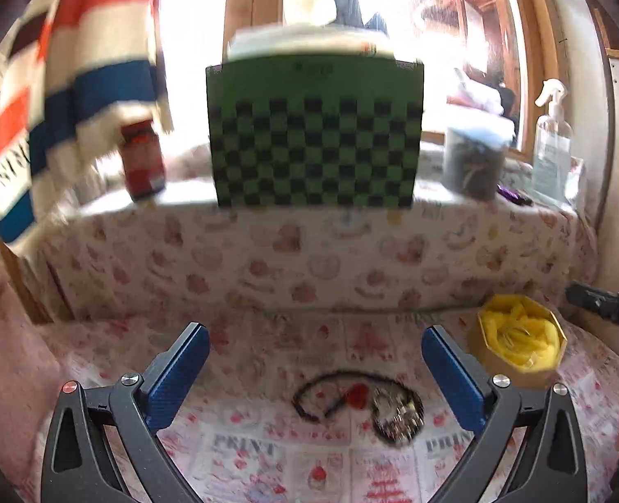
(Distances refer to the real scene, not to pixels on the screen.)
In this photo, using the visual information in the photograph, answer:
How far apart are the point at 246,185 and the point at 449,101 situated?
384 millimetres

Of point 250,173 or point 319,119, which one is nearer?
point 319,119

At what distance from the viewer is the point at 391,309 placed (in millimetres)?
302

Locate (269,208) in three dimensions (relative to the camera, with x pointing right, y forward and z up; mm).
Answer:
(-34, 213, 37)

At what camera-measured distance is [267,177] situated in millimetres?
198

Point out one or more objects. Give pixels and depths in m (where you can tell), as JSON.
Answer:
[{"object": "red jar", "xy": [142, 159], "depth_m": 0.234}, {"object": "metal chain bracelet", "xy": [397, 412]}, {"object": "red charm", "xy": [358, 396], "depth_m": 0.198}, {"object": "green checkered box", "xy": [315, 134], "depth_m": 0.178}, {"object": "spray bottle", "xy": [555, 143]}]

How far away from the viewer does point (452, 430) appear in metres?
0.15

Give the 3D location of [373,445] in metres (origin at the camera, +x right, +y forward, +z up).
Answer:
(0.050, 0.153, -0.155)

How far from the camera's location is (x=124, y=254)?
0.27m

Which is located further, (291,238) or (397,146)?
(291,238)

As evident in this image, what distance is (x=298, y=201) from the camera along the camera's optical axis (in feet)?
0.69

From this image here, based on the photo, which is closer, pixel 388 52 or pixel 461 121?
pixel 388 52

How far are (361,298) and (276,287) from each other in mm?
102

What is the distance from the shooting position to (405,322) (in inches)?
11.02

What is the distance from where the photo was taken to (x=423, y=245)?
0.826 ft

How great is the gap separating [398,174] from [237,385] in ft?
0.78

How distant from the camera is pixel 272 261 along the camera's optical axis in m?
0.27

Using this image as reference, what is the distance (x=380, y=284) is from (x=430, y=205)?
0.351 ft
